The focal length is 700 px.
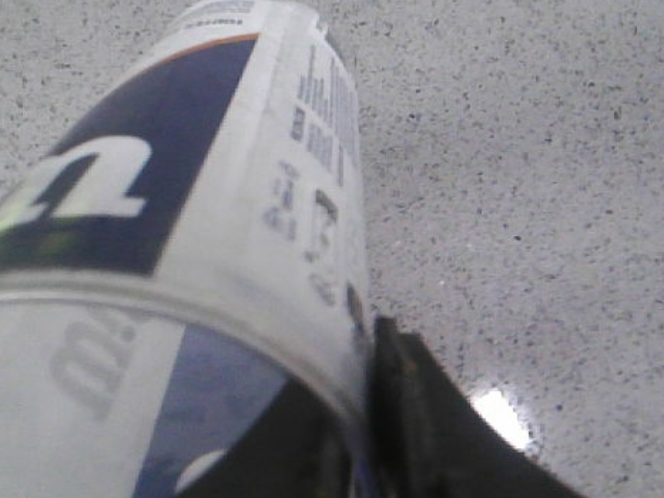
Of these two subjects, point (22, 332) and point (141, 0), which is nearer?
point (22, 332)

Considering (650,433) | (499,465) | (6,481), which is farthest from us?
(650,433)

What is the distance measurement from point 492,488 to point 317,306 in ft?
0.137

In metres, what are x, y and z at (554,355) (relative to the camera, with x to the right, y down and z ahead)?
(0.090, 0.043, 0.281)

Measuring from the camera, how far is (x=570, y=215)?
0.292 meters

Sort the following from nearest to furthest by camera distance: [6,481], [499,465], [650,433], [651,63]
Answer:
[499,465] < [6,481] < [650,433] < [651,63]

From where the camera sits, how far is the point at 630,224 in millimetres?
292

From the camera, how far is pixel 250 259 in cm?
10.1

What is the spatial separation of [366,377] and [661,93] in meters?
0.255

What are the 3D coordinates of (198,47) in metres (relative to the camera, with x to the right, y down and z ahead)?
(-0.029, -0.044, 0.151)

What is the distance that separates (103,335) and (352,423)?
76mm

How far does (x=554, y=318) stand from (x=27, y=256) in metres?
0.234

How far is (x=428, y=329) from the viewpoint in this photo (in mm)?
283

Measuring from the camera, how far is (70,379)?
0.148m

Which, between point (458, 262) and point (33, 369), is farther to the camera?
point (458, 262)

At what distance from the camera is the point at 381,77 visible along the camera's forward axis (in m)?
0.305

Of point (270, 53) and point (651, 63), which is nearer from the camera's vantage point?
point (270, 53)

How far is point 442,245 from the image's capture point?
290mm

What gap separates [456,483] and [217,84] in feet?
0.298

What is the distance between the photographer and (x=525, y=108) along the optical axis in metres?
0.301

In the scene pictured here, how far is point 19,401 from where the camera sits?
0.464ft

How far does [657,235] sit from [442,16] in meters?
0.134

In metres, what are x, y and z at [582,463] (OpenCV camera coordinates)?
(0.097, 0.083, 0.273)
